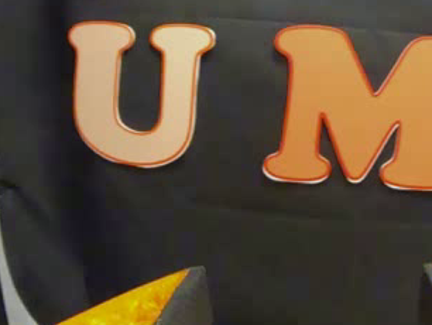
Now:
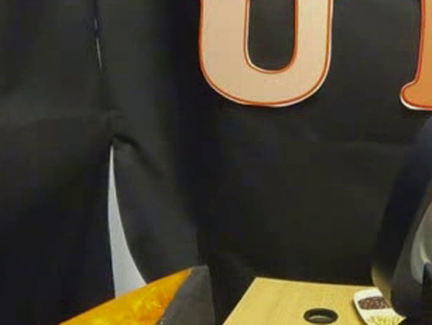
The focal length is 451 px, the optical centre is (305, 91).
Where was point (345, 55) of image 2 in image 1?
[210, 121]
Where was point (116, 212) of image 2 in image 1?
[3, 255]
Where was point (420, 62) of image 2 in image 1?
[284, 133]
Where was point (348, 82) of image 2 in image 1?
[213, 148]
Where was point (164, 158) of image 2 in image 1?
[44, 206]
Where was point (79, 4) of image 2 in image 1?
out of view
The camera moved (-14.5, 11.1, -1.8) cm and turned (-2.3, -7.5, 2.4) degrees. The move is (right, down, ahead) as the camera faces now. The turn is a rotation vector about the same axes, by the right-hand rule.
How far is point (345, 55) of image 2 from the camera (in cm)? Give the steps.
In image 1: (210, 121)
Lens distortion: too large to triangulate
Depth ≈ 85.5 cm
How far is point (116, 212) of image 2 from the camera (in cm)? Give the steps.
In image 1: (3, 255)
Lens distortion: too large to triangulate
Depth ≈ 94.3 cm
